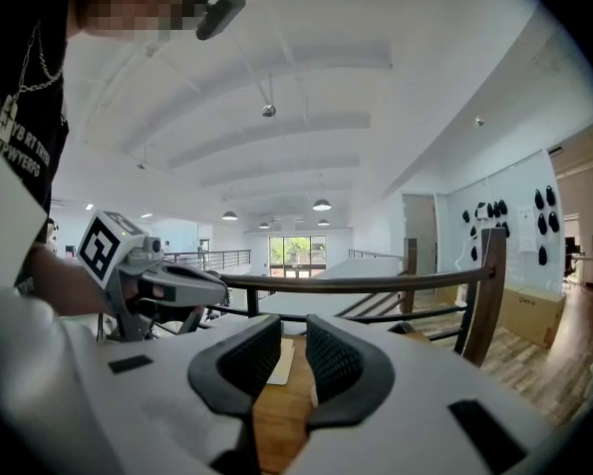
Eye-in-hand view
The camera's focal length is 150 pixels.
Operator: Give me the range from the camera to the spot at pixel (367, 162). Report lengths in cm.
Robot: 320.5 cm.
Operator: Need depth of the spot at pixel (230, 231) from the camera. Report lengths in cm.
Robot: 561.4 cm.
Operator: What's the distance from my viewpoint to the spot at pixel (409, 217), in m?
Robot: 2.900 m.
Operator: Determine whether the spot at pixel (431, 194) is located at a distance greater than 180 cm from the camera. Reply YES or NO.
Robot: YES.
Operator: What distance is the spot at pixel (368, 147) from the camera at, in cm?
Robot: 294.3 cm.
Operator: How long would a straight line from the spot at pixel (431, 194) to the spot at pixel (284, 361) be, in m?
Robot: 4.158 m.
